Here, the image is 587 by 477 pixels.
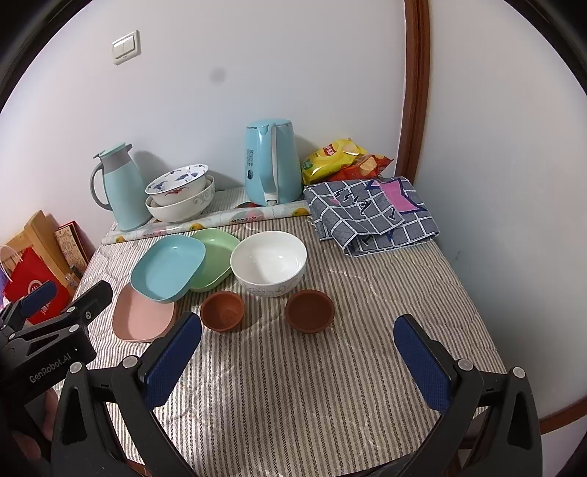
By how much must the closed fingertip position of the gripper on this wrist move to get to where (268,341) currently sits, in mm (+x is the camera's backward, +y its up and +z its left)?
(-182, -98, 45)

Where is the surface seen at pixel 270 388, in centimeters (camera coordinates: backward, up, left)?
(-26.0, -18.5, 3.7)

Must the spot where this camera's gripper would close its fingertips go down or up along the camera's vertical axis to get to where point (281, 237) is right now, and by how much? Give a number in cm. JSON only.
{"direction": "up", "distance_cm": 6.0}

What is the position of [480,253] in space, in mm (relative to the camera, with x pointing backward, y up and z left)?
(-416, -8, -439)

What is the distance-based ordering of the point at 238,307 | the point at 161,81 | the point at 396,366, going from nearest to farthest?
the point at 396,366 → the point at 238,307 → the point at 161,81

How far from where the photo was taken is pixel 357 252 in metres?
0.430

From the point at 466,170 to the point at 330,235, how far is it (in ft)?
1.271

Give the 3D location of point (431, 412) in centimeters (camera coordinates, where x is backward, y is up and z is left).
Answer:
(-21.1, -22.6, -18.6)

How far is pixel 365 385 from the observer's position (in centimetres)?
25.7

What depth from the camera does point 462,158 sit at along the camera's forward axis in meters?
0.417

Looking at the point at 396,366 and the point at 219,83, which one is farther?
the point at 219,83

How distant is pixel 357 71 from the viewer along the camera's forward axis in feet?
1.519

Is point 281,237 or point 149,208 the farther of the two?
point 149,208

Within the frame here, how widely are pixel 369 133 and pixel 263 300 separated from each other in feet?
1.857

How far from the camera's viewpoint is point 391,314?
33.5cm

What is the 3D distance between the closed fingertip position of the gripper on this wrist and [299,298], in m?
0.208

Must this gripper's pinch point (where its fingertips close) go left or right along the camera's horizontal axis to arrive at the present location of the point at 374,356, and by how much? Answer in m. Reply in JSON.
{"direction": "right", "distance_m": 0.107}

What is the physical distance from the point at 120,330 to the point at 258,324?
26.5 centimetres

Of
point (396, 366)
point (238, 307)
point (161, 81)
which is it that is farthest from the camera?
point (161, 81)

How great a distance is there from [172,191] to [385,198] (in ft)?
1.580

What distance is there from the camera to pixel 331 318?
308mm

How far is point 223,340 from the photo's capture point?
1.021 ft

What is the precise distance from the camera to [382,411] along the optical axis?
22.7 centimetres

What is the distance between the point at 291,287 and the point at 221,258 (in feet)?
0.580

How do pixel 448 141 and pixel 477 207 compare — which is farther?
pixel 448 141

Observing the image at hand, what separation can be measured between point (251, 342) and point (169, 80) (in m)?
0.653

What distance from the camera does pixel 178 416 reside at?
8.55 inches
